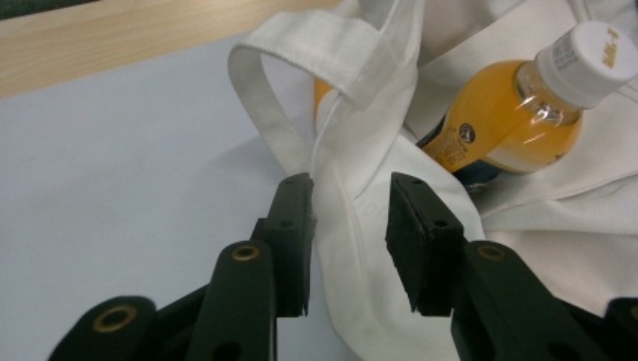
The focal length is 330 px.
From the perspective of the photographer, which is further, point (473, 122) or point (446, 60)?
point (446, 60)

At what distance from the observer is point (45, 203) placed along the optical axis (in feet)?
0.727

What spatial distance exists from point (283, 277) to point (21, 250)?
228 mm

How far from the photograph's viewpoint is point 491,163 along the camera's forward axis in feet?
0.546

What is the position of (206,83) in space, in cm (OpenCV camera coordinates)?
(-9.6, -8.3, 27.8)

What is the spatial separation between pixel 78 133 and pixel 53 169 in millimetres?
32

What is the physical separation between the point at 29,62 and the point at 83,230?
0.162 meters

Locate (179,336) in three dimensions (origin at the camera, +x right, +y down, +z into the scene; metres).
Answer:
(-0.027, 0.030, 0.062)

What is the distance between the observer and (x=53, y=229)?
0.217 metres

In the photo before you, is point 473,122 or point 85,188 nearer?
point 473,122

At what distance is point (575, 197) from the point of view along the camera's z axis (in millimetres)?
209

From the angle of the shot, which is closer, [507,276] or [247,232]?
[507,276]

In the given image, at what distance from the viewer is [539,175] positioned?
0.209 meters

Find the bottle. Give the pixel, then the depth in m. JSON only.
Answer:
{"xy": [510, 113], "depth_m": 0.151}

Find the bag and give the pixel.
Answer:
[361, 68]

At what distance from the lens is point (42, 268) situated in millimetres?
208

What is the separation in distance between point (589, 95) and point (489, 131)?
3.9cm

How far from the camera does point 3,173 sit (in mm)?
223

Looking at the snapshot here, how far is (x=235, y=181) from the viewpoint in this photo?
9.84 inches
